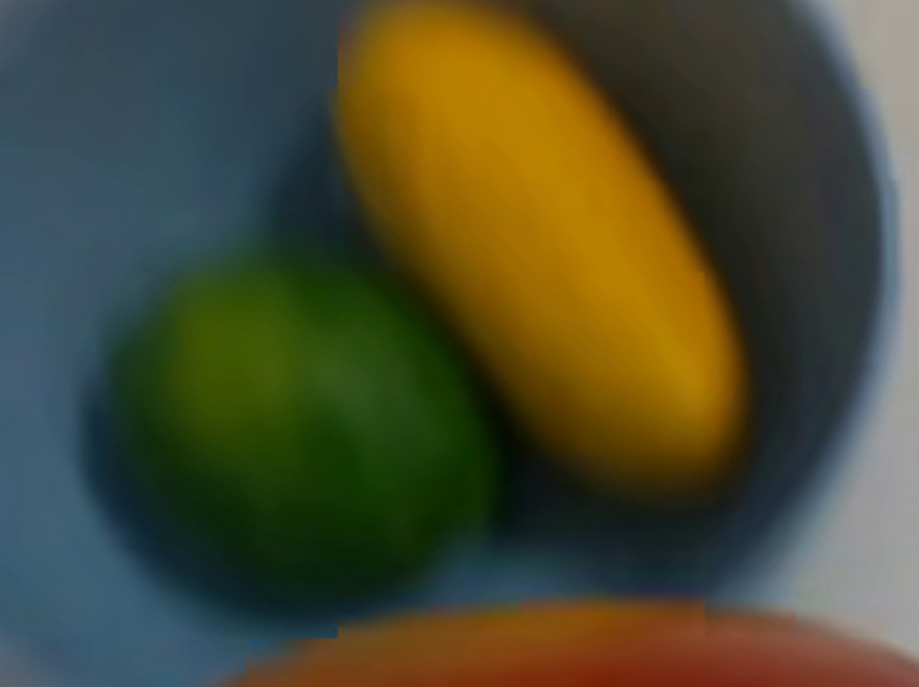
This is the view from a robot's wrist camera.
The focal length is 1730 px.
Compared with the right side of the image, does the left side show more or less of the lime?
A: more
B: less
A
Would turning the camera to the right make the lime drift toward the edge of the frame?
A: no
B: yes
B
